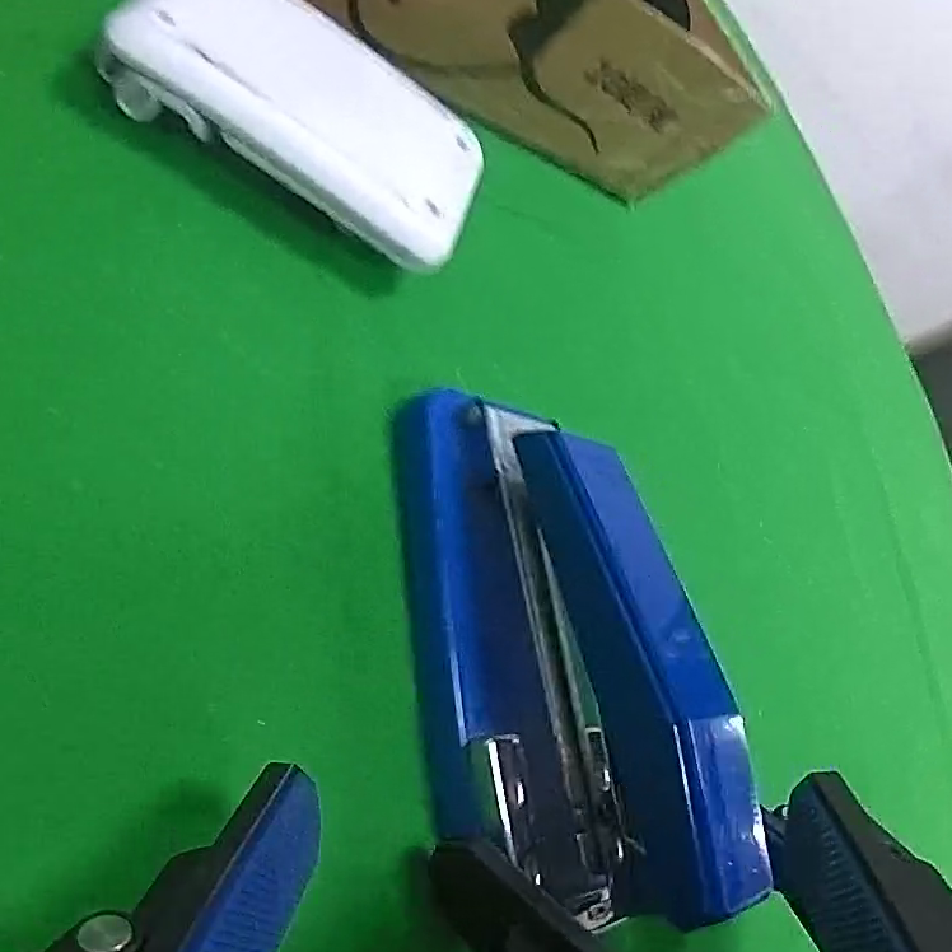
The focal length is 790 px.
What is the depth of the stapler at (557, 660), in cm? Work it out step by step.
Actual span ≈ 6.2 cm
Edge pixels: (419, 687), (703, 632)
Span in the image = √((703 − 419)² + (687 − 632)²) = 289 px
Distance = focal length × actual span ÷ span in the image = 790 × 6.2 ÷ 289 = 16.9 cm
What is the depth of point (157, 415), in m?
0.142
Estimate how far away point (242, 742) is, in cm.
13.8
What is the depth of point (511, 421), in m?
0.197
